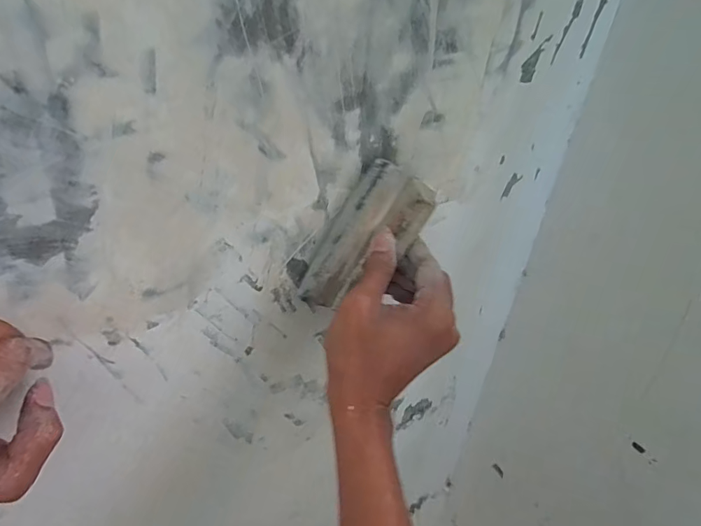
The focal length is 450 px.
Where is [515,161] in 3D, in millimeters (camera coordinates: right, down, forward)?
(159, -98, 438)

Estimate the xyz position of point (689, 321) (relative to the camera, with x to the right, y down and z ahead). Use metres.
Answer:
(0.301, 0.052, 0.402)

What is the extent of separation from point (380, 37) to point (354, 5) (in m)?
0.028

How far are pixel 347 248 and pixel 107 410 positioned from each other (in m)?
0.219

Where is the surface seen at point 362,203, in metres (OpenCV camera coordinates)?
(0.009, -0.045, 0.339)

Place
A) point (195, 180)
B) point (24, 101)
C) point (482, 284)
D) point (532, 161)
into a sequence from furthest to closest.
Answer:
point (482, 284) → point (532, 161) → point (195, 180) → point (24, 101)

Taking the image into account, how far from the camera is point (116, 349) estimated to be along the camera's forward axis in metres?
0.320

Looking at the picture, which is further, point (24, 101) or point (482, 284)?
point (482, 284)

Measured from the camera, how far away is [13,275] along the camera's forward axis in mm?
264

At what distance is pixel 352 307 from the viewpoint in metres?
0.315

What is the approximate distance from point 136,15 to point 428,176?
0.792ft

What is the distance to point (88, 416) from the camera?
334 mm

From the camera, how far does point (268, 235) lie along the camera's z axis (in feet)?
1.113

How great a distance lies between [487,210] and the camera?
0.454 m

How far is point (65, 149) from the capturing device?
0.246 meters

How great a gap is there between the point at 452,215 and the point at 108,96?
0.297 metres

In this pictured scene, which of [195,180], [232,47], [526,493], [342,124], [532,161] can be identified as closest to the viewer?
[232,47]

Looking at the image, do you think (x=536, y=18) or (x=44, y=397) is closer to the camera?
(x=44, y=397)

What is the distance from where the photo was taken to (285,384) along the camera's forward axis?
43.3cm

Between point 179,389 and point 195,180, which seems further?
point 179,389

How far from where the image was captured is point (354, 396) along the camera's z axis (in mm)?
300

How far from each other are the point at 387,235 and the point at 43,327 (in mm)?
239

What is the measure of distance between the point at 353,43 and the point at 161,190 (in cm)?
15.6
